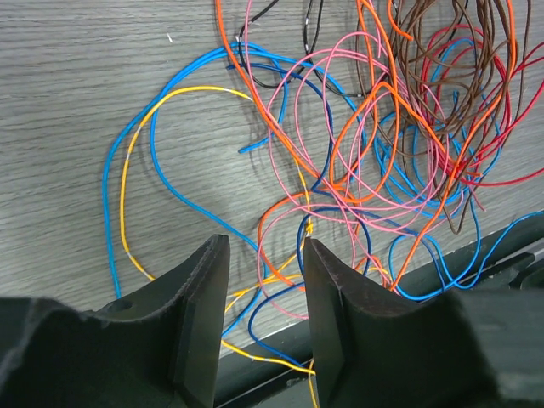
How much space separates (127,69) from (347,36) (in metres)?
0.117

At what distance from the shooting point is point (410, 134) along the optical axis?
235 mm

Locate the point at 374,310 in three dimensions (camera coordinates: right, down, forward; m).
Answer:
(0.021, 0.022, 0.070)

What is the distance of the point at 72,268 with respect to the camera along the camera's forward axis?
0.154 metres

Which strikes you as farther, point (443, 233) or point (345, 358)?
point (443, 233)

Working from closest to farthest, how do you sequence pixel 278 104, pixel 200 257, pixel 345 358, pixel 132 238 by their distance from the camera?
pixel 345 358 < pixel 200 257 < pixel 132 238 < pixel 278 104

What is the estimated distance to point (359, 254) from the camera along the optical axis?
231 mm

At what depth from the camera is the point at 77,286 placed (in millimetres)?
156

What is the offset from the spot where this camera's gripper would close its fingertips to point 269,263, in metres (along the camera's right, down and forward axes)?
(0.002, 0.016, 0.047)

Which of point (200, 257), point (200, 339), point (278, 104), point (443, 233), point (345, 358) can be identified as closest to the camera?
point (345, 358)

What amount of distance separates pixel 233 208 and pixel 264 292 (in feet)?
0.176

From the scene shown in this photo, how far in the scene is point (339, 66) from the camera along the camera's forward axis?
202 mm

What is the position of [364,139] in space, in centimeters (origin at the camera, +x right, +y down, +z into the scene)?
(5.9, -4.3, 21.6)

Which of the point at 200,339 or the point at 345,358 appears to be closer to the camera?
the point at 345,358

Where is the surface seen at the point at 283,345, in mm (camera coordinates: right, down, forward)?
(7, 92, 220)

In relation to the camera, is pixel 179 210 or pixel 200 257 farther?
pixel 179 210

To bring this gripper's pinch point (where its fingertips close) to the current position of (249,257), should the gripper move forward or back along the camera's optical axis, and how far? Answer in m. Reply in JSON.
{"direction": "forward", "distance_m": 0.044}

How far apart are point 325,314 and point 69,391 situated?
0.221 feet

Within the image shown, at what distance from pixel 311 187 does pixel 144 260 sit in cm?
9.7

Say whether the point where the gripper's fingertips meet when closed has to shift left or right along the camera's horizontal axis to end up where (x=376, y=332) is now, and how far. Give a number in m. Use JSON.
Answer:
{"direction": "right", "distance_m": 0.019}

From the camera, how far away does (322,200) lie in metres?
0.210

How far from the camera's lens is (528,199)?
1.046 feet

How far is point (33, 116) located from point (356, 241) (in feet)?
0.626

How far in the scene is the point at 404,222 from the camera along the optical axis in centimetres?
24.4

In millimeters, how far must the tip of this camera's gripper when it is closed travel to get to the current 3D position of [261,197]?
48

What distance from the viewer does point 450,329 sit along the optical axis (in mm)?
36

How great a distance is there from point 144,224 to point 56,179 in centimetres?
4.3
